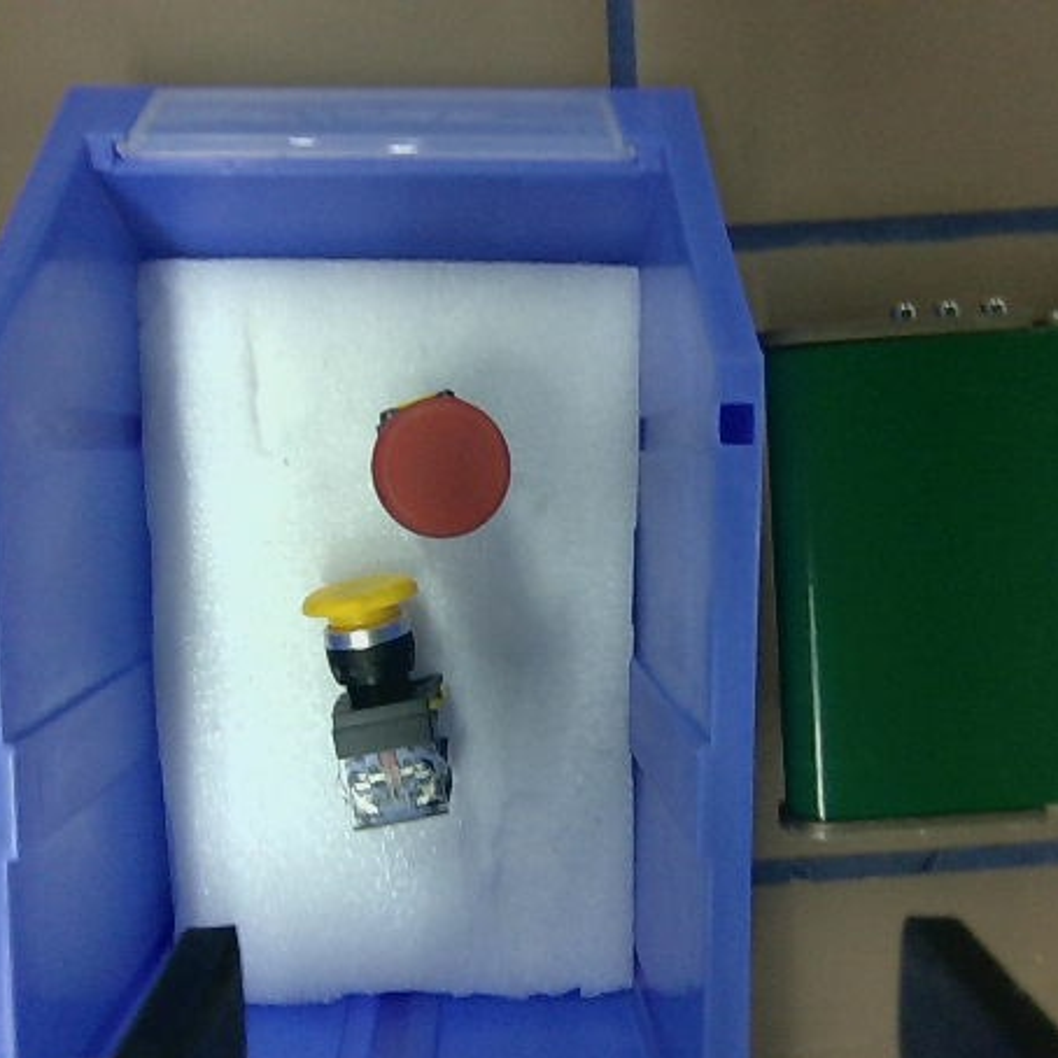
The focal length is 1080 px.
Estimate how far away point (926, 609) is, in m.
0.339
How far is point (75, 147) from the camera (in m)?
0.324
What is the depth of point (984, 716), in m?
0.342
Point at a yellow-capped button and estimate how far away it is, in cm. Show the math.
Location: (357, 604)
Edge pixels: (308, 615), (415, 592)
Span in pixels = sqrt((415 - 308)^2 + (615 - 592)^2) = 109 px
Actual span ≈ 3.5 cm
Distance from the camera = focal length * actual span / span in pixels = 1080 * 3.5 / 109 = 34.7 cm
